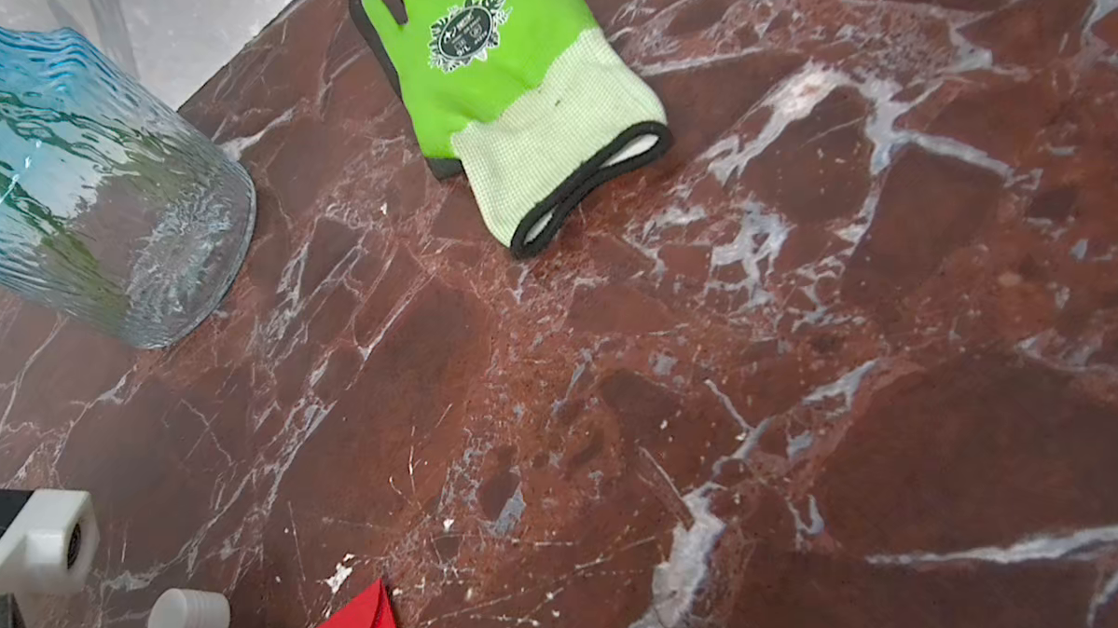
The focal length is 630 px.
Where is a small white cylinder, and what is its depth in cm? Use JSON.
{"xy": [192, 614], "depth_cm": 25.4}
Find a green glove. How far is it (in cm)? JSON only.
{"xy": [534, 114], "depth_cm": 27.4}
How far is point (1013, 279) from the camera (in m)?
0.17
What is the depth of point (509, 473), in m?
0.23
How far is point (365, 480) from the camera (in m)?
0.26
